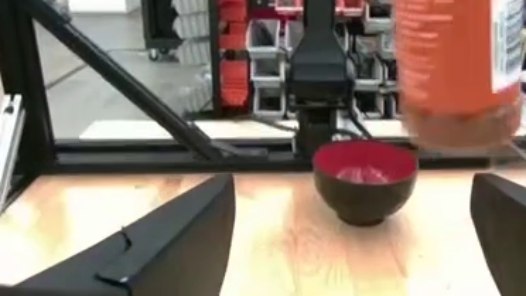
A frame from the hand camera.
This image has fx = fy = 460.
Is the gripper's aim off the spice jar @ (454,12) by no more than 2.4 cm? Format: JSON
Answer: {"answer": false}
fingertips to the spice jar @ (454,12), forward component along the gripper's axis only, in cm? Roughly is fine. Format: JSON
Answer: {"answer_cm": 5}
